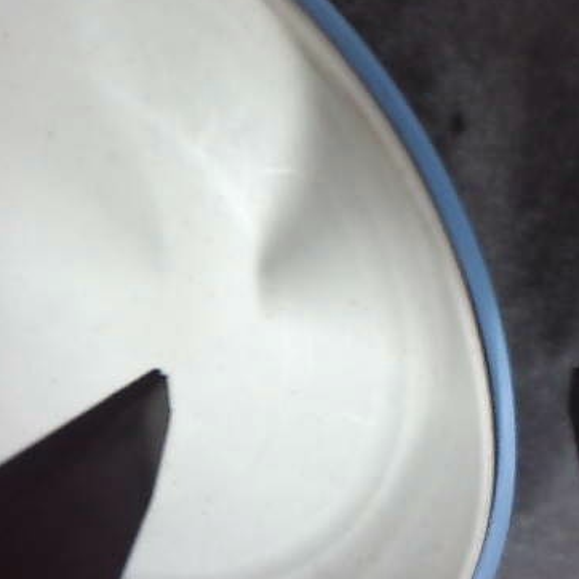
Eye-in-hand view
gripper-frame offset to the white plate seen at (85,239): 0.062 m to the left, 0.011 m up and 0.040 m forward
